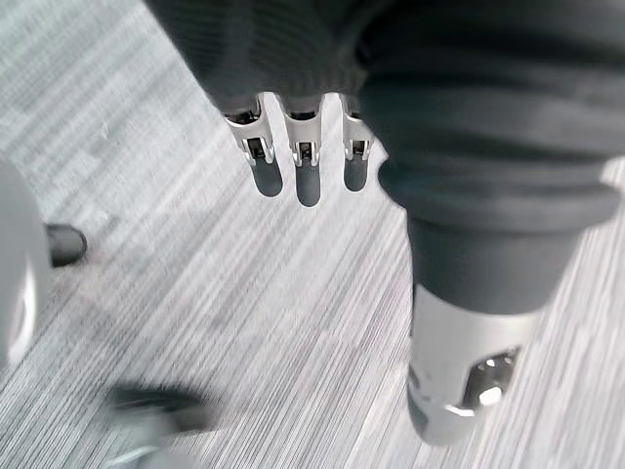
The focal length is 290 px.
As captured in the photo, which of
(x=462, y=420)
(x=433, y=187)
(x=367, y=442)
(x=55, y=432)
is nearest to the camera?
(x=433, y=187)

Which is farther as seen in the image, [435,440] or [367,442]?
[367,442]

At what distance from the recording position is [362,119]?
8.7cm

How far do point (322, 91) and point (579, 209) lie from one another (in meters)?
0.07

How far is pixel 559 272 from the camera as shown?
10.0cm

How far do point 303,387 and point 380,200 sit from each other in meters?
0.43

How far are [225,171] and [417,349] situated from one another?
1.672ft

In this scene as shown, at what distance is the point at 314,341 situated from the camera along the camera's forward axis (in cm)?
59.7

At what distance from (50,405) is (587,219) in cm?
66.9

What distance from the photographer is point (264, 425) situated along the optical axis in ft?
1.81

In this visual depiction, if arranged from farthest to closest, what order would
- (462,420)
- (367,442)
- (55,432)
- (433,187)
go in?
1. (367,442)
2. (55,432)
3. (462,420)
4. (433,187)

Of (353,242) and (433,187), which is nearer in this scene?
(433,187)

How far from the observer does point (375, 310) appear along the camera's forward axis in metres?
0.66

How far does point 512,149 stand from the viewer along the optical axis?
6.1 centimetres

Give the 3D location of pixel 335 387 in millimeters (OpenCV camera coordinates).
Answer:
(28, 306, 615)

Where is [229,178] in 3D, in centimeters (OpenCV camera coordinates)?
(-17.5, -11.8, 55.4)

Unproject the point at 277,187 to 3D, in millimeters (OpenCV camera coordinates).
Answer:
(-26, -32, 173)

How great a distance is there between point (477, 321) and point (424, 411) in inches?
2.58

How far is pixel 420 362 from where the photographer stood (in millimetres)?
132

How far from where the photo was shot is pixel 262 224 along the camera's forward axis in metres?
0.57

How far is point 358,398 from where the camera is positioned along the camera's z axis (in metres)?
0.64

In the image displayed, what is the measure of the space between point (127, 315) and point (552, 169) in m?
0.59

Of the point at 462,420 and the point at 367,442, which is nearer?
the point at 462,420
